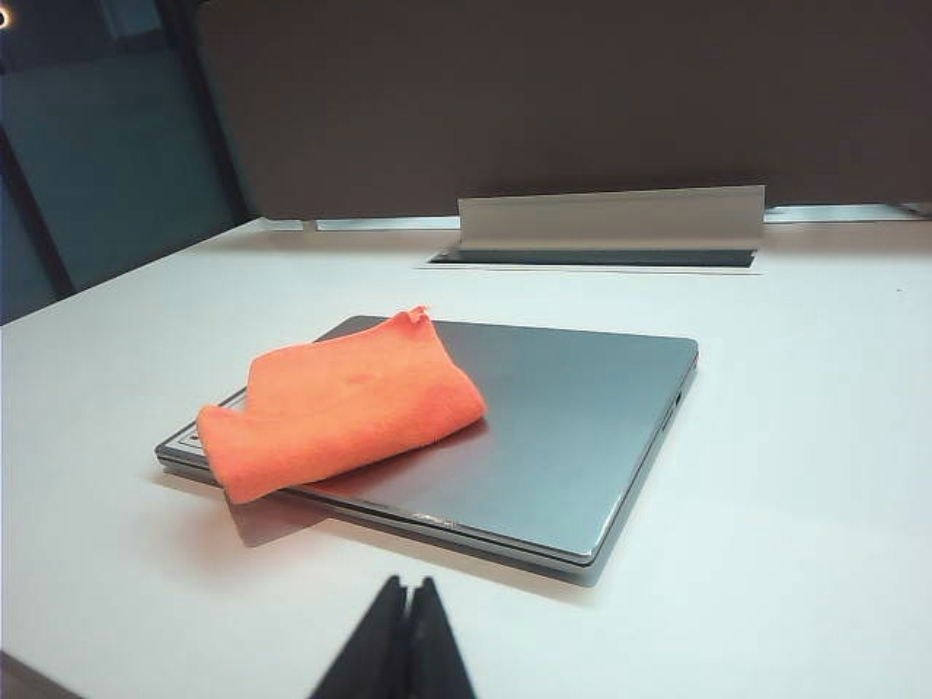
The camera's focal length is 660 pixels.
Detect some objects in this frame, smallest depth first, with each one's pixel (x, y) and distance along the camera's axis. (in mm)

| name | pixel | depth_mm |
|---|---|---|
| gray laptop | [573, 428] | 397 |
| orange cloth | [313, 411] | 426 |
| black desk divider panel | [337, 108] | 920 |

